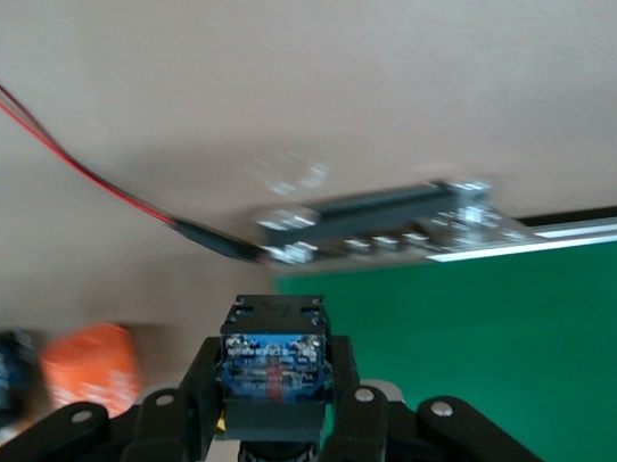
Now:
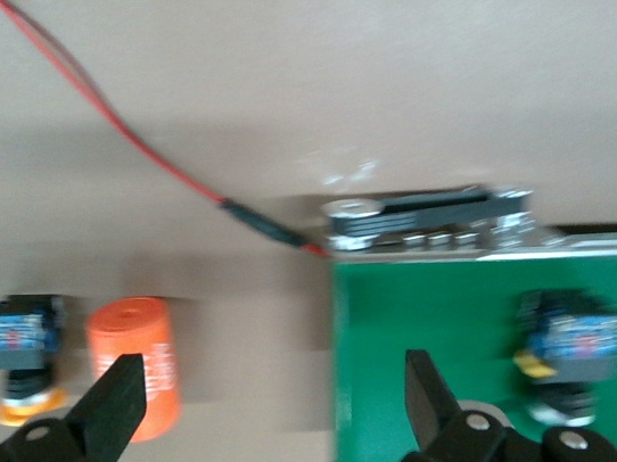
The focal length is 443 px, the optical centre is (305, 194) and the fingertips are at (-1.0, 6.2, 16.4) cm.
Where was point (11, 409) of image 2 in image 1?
out of view
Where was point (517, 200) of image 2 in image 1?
[474, 193]
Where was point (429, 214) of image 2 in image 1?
[371, 217]
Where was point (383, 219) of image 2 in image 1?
[317, 226]
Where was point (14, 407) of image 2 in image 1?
out of view
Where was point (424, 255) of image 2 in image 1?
[367, 261]
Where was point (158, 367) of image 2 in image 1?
[118, 396]
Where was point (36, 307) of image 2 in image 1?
out of view
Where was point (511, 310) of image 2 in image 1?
[463, 314]
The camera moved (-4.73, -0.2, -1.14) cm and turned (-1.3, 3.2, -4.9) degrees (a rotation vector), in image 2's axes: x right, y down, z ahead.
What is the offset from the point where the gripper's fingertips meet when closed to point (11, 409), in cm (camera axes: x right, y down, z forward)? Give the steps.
In image 1: out of view, so can't triangulate
Depth by eye ≈ 28.6 cm
Right of the camera ≈ -19.2 cm
Down from the camera ≈ 14.0 cm
Offset = (right, down, depth) − fingertips = (-19.2, 14.0, 28.6) − (-1.0, 6.2, 16.4) = (-18.2, 7.8, 12.2) cm
Would closing now pinch that exact spot? no
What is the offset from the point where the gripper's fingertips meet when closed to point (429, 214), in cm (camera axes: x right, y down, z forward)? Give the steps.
In image 1: (371, 217)
Lens distortion: small
With the camera's turn undone = (371, 217) rotated by (1.3, -3.2, 4.9) degrees = (344, 211)
Disparity in x = 344 − 429 = -85 px
Pixels from centre = 344 − 305 = 39 px
Depth = (focal length × move right − pixels from centre × move ahead) / disparity = (443 × (-4.73) − 39 × (-1.14)) / (-85) = (-2095.39 − (-44.46)) / (-85) = -2050.93 / (-85) = 24.1 cm
Right of the camera = (x − centre x) × depth / focal length = (429 − 305) × 24.1 / 443 = 6.7 cm
Down from the camera = (y − centre y) × depth / focal length = (214 − 194) × 24.1 / 443 = 1.1 cm
Offset = (right, down, depth) − fingertips = (6.7, 1.1, 24.1) − (-1.0, 6.2, 16.4) = (7.7, -5.1, 7.7) cm
Would closing now pinch that exact spot? no
